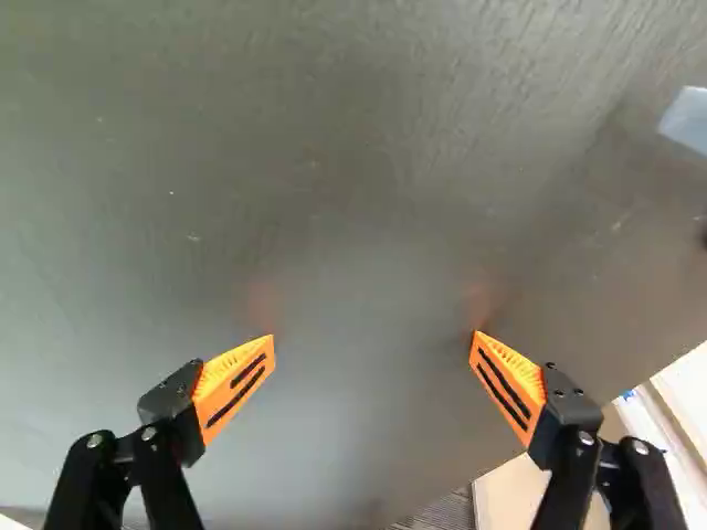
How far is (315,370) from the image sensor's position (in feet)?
0.789

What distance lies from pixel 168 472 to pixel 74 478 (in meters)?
0.030

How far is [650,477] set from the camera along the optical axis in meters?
0.084

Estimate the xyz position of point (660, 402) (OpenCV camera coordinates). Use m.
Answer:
(0.520, 0.222, 0.442)

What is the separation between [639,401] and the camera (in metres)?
0.463

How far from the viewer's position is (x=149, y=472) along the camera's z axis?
0.089 meters

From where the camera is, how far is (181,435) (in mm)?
105

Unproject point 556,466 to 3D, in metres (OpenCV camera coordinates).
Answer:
(0.069, 0.068, 0.092)

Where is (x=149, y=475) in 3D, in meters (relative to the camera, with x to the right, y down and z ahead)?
(-0.074, 0.069, 0.089)

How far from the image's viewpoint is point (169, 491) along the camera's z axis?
8.1 cm

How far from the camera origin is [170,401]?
0.110 meters

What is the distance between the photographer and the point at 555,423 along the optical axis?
0.347 ft

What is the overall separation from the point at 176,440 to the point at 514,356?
16.5 cm

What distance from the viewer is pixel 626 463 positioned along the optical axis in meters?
0.091
